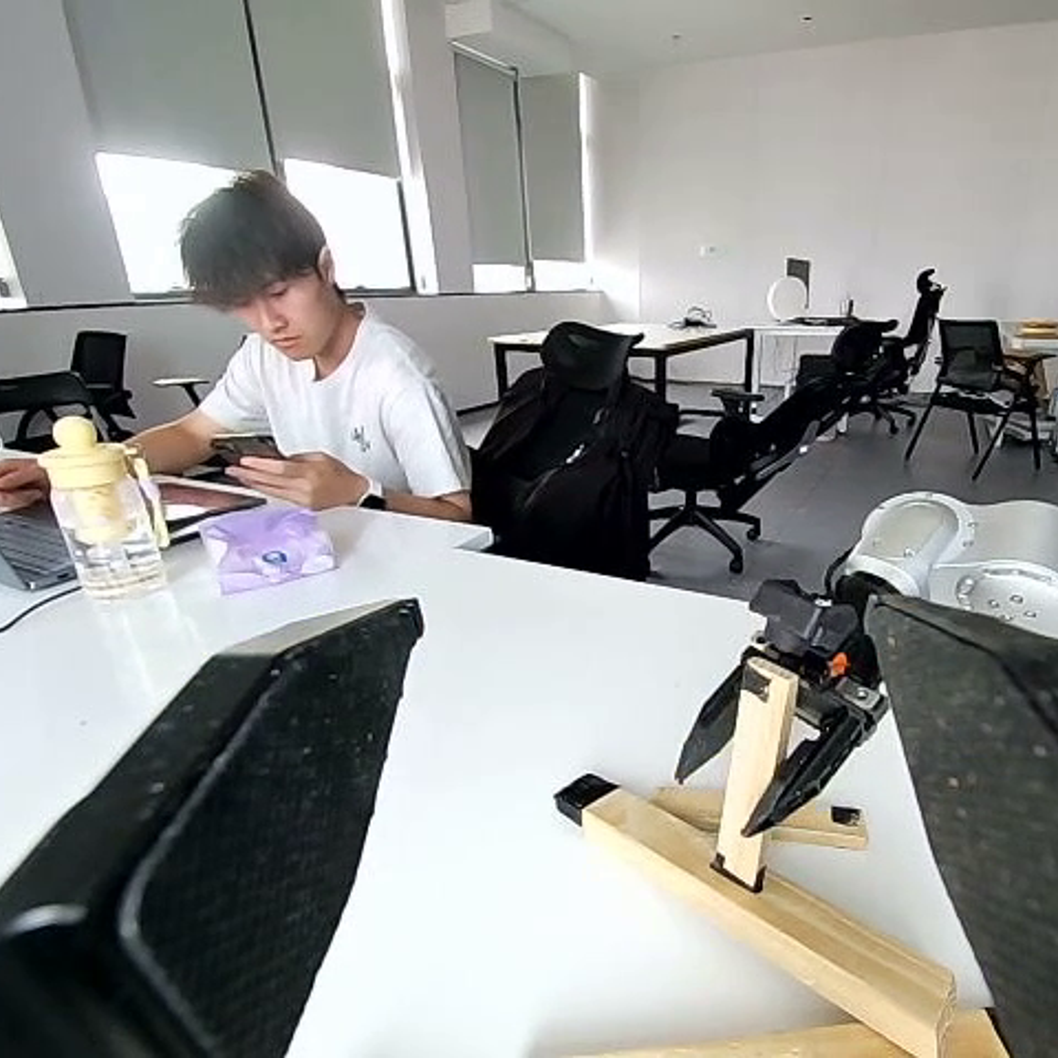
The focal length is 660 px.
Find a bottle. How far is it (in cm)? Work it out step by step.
Location: (95, 492)
Edges: (76, 418), (134, 589)
Apparent size = √((134 - 76)² + (589 - 418)²) = 181 px
True size ≈ 17.7 cm
Depth = focal length · true size / apparent size = 660 · 17.7 / 181 = 64.5 cm
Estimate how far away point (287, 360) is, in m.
1.118
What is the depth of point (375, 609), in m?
0.088
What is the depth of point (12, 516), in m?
0.895
